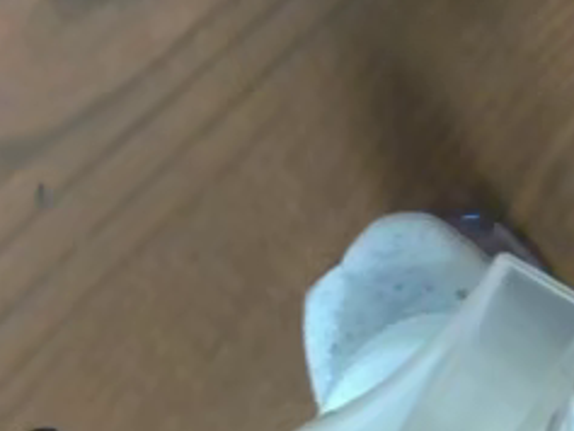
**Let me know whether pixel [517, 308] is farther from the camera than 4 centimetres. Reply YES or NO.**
YES

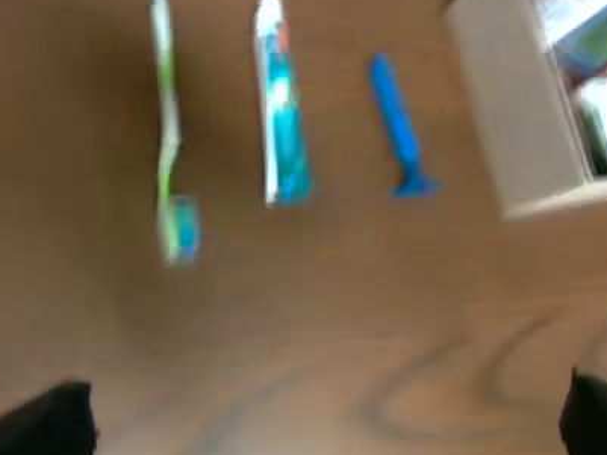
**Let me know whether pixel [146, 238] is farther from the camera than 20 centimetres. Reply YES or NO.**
YES

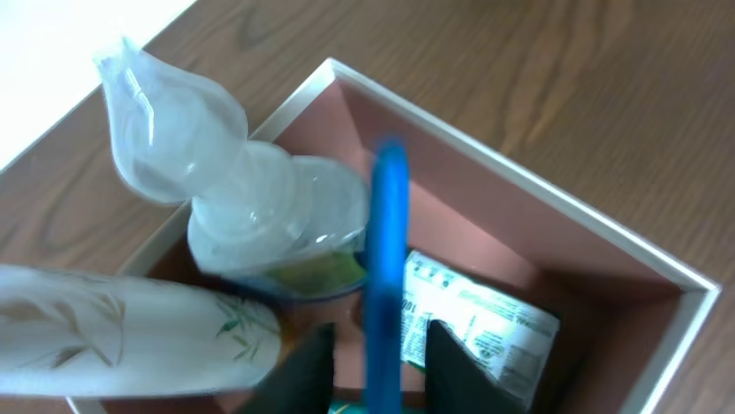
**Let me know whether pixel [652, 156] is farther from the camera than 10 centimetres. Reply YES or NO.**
YES

